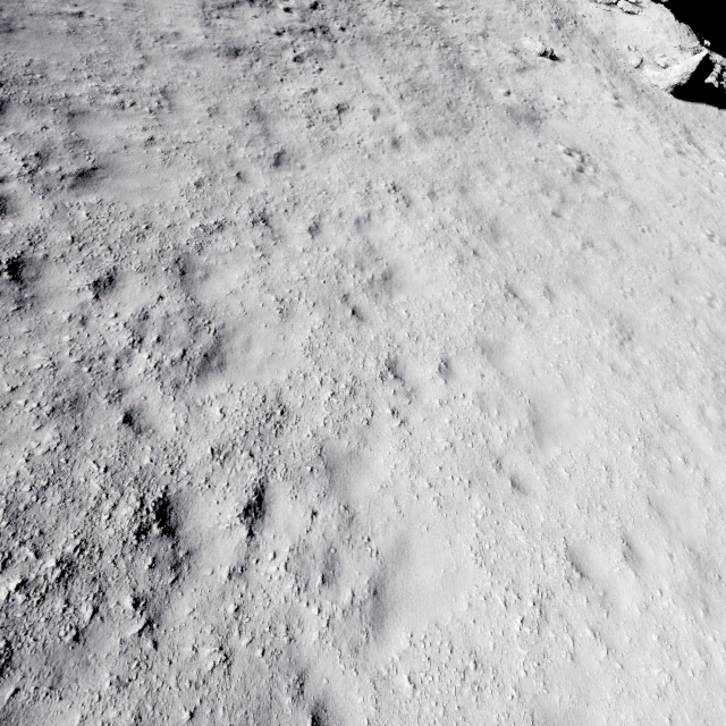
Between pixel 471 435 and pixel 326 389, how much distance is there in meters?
2.67

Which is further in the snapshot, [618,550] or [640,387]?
[640,387]

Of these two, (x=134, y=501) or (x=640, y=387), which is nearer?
(x=134, y=501)

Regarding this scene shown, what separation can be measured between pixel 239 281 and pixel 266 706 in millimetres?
5883

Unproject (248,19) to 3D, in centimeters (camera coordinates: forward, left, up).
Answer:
(1188, 373, 1123)

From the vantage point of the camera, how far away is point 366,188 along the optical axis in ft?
31.0

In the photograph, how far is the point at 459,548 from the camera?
530 cm

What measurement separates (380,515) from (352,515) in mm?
430

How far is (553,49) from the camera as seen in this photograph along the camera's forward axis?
2125cm

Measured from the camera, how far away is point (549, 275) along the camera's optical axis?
9.54 meters

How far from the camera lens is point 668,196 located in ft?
47.3

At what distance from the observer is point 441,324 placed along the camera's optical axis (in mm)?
7629

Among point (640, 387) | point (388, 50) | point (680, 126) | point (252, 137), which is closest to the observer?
point (640, 387)

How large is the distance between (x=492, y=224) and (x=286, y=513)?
9298mm

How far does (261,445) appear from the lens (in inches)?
205

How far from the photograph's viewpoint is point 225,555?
4383mm

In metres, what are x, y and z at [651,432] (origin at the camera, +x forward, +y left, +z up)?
(7.39, -5.87, -1.42)

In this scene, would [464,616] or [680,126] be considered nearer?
[464,616]

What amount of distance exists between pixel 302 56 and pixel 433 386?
40.5 feet

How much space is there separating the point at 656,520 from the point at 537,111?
683 inches

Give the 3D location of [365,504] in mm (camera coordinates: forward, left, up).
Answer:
(5289, -41, -2058)

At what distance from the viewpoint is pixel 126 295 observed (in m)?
5.64

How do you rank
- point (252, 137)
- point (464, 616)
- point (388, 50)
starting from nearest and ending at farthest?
point (464, 616)
point (252, 137)
point (388, 50)
